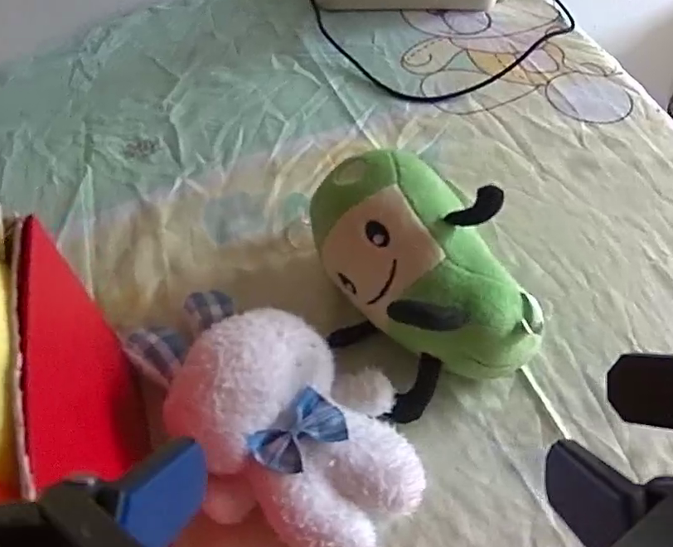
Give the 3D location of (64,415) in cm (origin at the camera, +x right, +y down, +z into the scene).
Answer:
(-10.0, 5.0, 20.5)

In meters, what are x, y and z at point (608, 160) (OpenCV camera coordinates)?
(0.180, -0.077, 0.379)

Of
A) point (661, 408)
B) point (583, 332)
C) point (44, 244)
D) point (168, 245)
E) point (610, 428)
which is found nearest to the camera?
point (661, 408)

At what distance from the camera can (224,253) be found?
1.219 ft

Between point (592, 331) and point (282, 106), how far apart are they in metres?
0.275

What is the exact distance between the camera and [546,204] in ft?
1.192

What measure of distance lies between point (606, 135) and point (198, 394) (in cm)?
32.1

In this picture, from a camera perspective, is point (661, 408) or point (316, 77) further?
point (316, 77)

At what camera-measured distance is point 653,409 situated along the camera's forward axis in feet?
0.448

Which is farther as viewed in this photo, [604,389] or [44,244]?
[604,389]

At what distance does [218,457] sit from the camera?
0.244 metres

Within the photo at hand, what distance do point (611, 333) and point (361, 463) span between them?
0.156 meters

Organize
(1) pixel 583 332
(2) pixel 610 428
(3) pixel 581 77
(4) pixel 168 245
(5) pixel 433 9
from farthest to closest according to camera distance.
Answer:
1. (5) pixel 433 9
2. (3) pixel 581 77
3. (4) pixel 168 245
4. (1) pixel 583 332
5. (2) pixel 610 428

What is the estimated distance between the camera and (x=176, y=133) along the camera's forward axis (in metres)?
0.450

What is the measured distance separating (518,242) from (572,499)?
0.245m

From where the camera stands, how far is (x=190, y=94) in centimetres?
47.6

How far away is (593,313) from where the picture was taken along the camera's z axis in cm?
31.5

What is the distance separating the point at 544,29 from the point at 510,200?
21.0 centimetres

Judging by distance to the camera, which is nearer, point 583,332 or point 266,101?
point 583,332

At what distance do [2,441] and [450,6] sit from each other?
1.585ft

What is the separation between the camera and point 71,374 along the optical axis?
0.226 metres

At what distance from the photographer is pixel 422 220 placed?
27.6 cm

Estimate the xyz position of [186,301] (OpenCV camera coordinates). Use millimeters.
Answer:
(-82, 15, 332)
